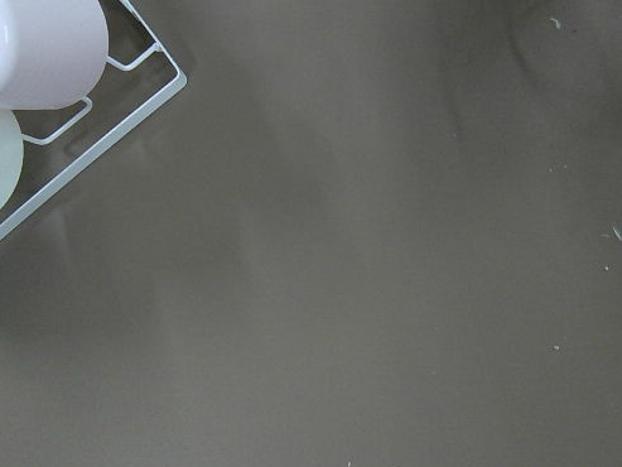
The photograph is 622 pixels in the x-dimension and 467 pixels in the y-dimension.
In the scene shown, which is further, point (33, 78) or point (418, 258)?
point (418, 258)

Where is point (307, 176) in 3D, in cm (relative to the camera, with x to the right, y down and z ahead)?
(-0.2, -3.6, 36.5)

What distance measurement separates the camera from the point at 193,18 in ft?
1.250

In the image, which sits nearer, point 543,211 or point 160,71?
point 543,211

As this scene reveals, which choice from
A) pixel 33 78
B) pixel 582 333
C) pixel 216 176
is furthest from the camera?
pixel 216 176

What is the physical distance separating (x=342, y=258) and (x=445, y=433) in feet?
0.391

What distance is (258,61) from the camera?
374 millimetres

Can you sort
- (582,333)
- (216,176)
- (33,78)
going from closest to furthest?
(33,78) → (582,333) → (216,176)

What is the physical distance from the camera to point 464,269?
0.351m

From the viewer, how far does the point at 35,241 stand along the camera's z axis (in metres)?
0.383

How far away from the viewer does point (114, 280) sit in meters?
0.375

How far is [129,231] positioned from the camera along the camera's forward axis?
0.376 meters

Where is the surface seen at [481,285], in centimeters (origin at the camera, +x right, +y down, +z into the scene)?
(10.0, 3.1, 34.9)

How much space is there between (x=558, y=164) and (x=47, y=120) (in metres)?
0.324

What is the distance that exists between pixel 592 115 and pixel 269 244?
20.4 cm

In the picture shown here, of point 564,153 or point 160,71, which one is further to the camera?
point 160,71

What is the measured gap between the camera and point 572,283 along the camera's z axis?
0.343m

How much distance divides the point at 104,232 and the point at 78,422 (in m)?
0.124

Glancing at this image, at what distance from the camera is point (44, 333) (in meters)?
0.378

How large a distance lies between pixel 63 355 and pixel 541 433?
298 mm

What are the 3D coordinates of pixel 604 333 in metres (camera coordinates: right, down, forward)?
(0.167, 0.057, 0.339)

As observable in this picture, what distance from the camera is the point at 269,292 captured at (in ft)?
1.191

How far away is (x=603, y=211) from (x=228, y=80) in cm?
23.9
